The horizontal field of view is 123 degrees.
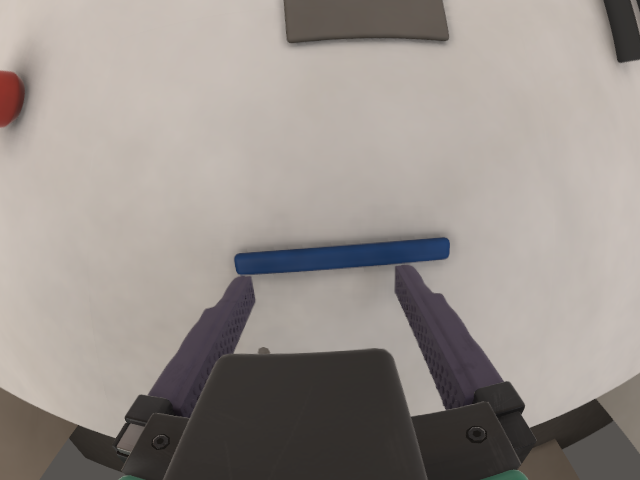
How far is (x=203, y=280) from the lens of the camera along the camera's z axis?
196mm

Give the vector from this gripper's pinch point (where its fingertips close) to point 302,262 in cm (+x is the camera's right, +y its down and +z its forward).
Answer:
(-1.3, -1.1, 1.5)

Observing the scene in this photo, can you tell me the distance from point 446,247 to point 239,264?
132 millimetres

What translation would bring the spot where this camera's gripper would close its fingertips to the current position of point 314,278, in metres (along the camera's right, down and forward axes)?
(-0.006, 0.000, 0.027)

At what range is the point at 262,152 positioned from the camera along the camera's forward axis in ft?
0.560

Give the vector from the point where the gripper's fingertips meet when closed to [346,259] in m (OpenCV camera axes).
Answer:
(0.014, -0.013, 0.014)

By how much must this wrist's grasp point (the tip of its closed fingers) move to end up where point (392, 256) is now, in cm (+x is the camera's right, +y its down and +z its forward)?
(4.3, -1.5, 1.3)

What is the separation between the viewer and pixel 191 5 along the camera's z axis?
14.0 centimetres

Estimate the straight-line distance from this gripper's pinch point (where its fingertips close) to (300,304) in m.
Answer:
0.041

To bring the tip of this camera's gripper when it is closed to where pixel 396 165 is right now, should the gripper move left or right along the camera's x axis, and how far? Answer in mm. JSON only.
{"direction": "right", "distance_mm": 44}

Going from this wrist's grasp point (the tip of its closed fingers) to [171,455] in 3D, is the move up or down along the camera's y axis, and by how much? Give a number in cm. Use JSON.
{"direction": "down", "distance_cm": 2.0}

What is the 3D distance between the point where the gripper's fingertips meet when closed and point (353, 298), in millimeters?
39

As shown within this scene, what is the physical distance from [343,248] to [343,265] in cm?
1.1

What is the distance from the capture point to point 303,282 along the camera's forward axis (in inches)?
7.66

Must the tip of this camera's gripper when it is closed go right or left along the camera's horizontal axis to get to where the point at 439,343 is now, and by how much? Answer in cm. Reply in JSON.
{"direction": "right", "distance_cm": 3.9}

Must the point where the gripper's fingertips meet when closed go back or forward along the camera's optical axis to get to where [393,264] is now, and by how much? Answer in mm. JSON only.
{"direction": "forward", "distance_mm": 23}

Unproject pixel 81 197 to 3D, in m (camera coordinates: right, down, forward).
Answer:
(-0.188, -0.033, 0.180)

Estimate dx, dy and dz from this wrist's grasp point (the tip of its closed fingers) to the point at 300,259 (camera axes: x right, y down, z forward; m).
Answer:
(-0.014, -0.013, 0.014)

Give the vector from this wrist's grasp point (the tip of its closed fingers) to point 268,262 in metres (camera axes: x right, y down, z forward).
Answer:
(-0.034, -0.011, 0.016)
